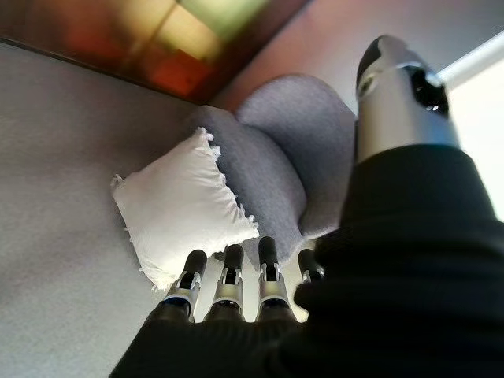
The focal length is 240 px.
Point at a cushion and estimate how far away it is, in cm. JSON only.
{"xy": [179, 209], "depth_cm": 69.9}
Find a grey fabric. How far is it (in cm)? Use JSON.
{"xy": [261, 176], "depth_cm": 85.6}
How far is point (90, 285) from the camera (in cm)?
63.1
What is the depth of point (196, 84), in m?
1.43
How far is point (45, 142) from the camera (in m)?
0.72
